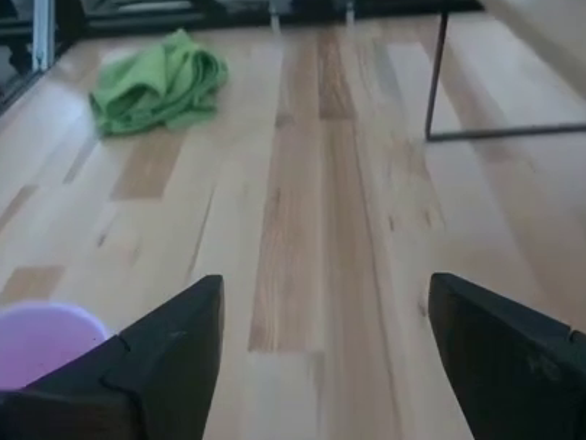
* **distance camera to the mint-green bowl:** Can't see any mint-green bowl.
* **crumpled green cloth position in the image:** 158,80
